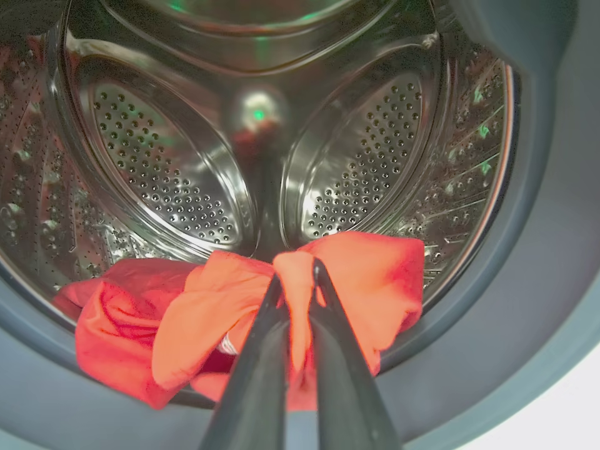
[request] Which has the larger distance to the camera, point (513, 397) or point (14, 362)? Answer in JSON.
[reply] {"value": "point (14, 362)"}
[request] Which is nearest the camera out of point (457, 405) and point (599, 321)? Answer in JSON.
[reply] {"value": "point (599, 321)"}
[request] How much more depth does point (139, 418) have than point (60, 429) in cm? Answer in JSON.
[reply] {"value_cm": 2.4}
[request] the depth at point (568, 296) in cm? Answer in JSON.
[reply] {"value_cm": 10.7}
